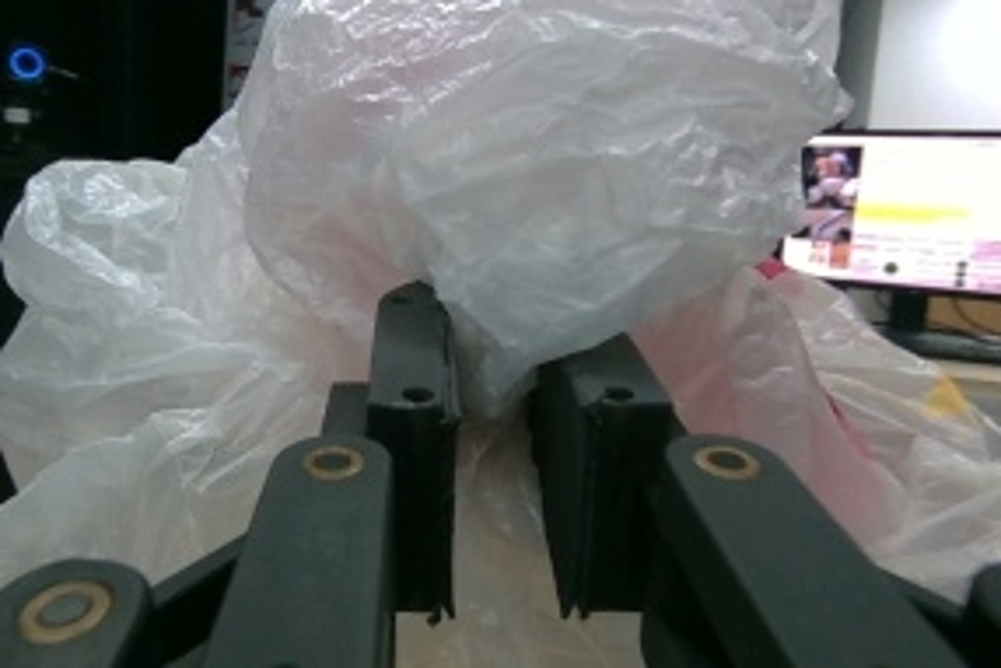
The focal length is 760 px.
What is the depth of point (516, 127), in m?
0.111
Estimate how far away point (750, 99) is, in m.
0.108
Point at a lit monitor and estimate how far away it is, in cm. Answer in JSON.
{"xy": [964, 215], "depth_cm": 155.4}
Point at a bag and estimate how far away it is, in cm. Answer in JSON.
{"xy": [558, 103], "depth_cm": 11.0}
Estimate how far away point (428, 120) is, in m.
0.117
